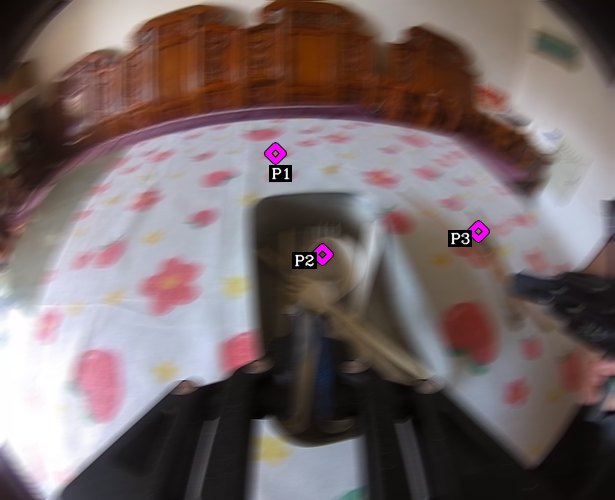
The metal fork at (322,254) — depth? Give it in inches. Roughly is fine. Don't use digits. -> Nine inches.
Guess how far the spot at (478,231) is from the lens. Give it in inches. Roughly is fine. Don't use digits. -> Twelve inches.
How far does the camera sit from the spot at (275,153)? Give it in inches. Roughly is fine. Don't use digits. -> Sixteen inches.
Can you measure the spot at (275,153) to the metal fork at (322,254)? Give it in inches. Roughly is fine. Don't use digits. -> Eleven inches.
